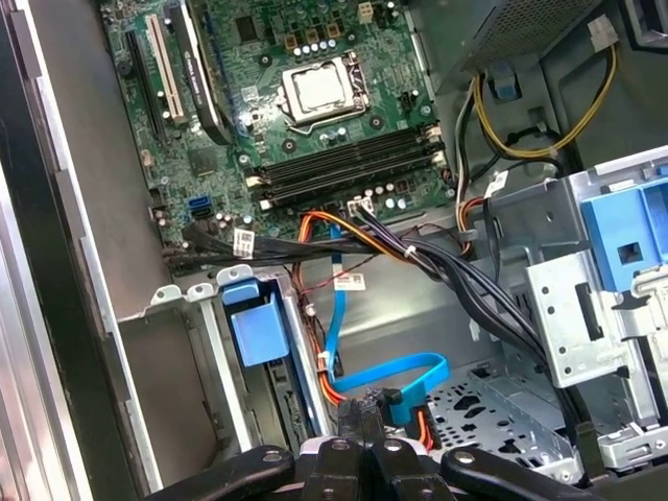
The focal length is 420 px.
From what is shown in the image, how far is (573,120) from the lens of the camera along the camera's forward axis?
34.1 centimetres

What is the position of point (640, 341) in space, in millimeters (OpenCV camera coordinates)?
(152, 42, 202)

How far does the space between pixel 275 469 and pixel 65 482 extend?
36.0cm

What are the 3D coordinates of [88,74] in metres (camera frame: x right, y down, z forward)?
(-0.174, -0.129, 0.290)

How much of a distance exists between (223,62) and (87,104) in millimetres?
116

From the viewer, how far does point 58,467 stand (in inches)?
13.68

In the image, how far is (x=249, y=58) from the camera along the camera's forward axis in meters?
0.34

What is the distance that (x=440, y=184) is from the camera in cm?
34.6

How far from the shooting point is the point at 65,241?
0.587 feet

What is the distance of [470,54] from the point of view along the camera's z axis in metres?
0.29

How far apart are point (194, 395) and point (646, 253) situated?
0.30 m

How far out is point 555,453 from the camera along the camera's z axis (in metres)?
0.21

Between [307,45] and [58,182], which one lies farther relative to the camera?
[307,45]

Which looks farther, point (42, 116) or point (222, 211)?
point (222, 211)

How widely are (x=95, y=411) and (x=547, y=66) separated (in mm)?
409

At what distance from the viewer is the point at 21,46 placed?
185 mm

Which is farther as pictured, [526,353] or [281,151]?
[281,151]

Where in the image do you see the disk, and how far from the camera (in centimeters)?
[256, 332], 19.9 centimeters
